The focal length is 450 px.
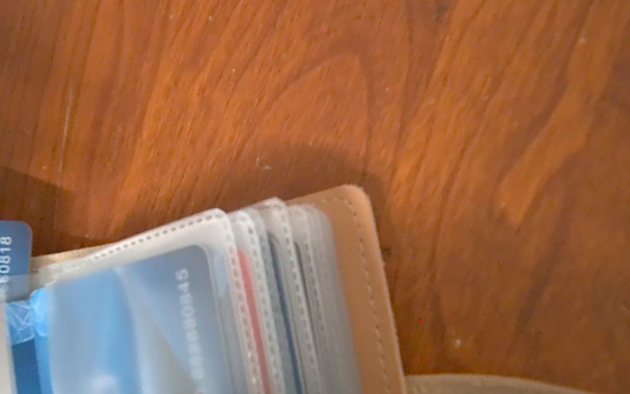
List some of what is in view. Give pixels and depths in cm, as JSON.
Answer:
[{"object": "holder", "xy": [364, 278], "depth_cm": 9.7}]

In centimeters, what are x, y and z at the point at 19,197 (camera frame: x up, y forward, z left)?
(0.0, 12.1, 8.6)

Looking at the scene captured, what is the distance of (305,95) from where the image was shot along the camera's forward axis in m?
0.111

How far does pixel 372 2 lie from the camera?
11.2cm

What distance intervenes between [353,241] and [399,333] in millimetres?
22

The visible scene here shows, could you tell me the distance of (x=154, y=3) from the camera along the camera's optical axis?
12.2 centimetres

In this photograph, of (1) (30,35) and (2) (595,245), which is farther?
(1) (30,35)

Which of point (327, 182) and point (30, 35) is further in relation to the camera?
point (30, 35)

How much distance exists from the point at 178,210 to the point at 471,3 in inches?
3.14

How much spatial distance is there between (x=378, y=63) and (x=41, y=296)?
90 millimetres

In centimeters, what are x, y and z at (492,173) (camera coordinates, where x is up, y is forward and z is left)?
(0.4, 10.2, -3.6)

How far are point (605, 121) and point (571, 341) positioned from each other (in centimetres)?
4.1

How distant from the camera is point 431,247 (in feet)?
0.333

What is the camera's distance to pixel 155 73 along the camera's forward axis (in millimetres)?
119

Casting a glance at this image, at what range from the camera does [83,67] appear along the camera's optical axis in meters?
0.123

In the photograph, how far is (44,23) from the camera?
128 millimetres

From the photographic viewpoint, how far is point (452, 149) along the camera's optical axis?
10.4 cm
